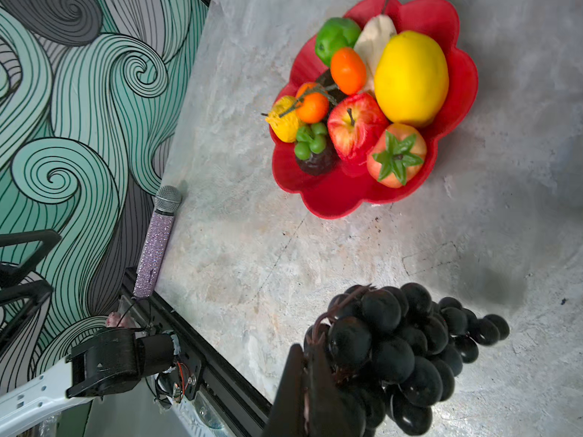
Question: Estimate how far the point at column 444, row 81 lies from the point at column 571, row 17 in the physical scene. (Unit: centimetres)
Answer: 12.6 centimetres.

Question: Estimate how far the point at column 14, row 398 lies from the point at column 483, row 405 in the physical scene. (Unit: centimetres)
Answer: 58.0 centimetres.

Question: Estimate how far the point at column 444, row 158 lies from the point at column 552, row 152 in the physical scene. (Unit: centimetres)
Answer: 8.6 centimetres.

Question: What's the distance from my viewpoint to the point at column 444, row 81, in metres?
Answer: 0.229 metres.

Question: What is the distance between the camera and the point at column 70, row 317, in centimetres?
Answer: 64.9 centimetres.

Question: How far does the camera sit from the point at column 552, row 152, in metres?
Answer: 0.210 metres.

